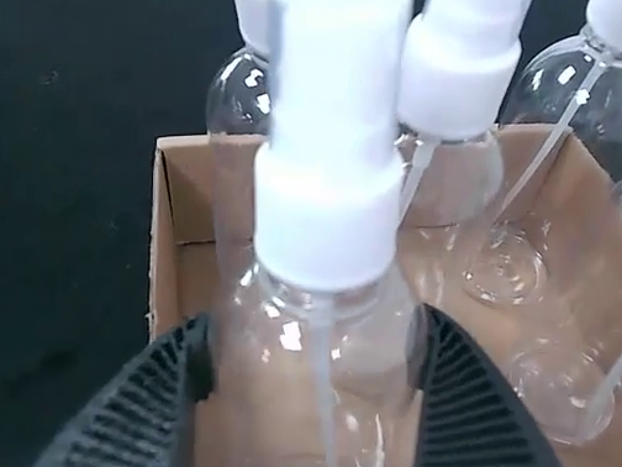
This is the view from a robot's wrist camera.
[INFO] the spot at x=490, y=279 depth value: 22 cm.
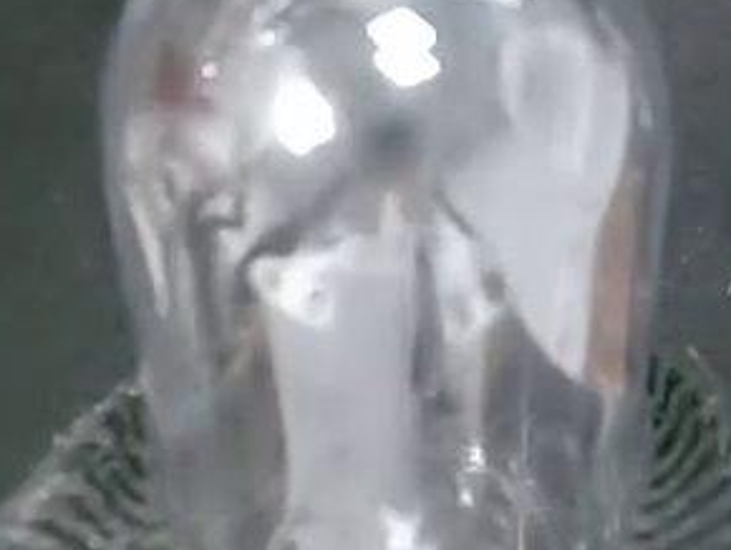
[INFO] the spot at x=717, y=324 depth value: 18 cm.
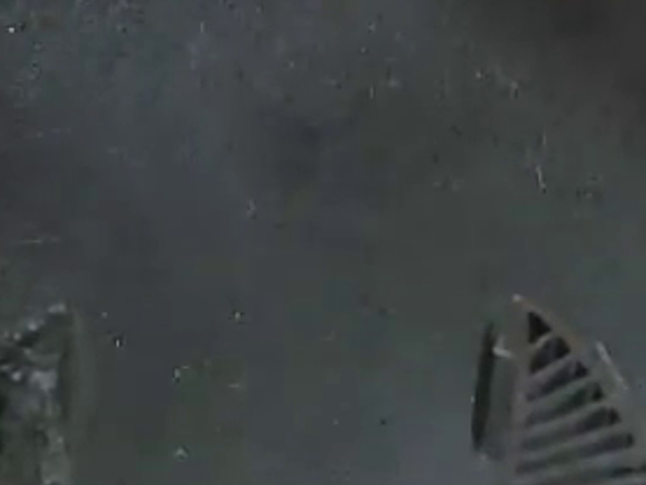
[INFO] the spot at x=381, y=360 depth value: 25 cm.
